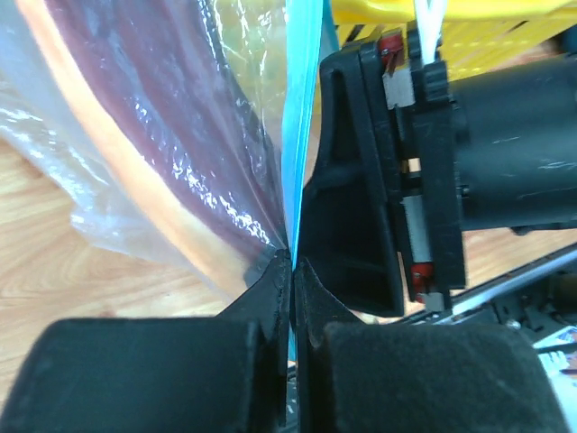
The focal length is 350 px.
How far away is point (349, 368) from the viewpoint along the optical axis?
32mm

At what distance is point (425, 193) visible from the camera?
107 mm

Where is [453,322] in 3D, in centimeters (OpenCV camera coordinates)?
(19.2, 12.3, 42.0)

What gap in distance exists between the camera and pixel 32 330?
0.332 meters

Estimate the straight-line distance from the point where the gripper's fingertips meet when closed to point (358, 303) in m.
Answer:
0.034

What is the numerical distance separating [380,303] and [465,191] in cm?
5.8

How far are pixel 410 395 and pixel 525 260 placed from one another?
0.514 meters

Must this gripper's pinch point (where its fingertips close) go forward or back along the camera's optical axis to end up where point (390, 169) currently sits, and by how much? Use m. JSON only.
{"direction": "back", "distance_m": 0.035}

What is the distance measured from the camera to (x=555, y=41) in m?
0.484

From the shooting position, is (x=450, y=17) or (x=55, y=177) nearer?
(x=450, y=17)

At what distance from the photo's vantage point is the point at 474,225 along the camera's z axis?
0.122m

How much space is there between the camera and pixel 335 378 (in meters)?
0.032

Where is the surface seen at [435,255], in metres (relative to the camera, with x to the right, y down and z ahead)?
(0.047, 0.012, 0.117)

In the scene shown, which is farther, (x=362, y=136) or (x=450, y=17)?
(x=450, y=17)

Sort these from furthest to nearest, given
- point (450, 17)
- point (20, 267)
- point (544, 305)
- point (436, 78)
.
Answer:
1. point (544, 305)
2. point (20, 267)
3. point (450, 17)
4. point (436, 78)

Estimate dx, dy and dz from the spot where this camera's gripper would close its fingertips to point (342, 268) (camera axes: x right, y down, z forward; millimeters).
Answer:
(22, 3, 6)

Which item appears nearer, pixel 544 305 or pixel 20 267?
pixel 20 267

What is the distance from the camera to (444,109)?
0.303 feet

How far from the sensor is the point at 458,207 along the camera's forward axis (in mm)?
106

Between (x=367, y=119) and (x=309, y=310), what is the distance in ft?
0.196

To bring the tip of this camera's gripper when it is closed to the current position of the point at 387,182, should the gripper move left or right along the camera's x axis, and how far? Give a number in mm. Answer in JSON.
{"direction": "right", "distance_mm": 32}

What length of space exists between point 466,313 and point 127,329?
465mm

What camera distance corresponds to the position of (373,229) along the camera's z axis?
13.9 centimetres

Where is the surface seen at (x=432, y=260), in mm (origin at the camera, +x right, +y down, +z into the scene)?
(47, 14, 121)

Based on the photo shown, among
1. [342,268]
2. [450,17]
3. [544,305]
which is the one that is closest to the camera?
[342,268]
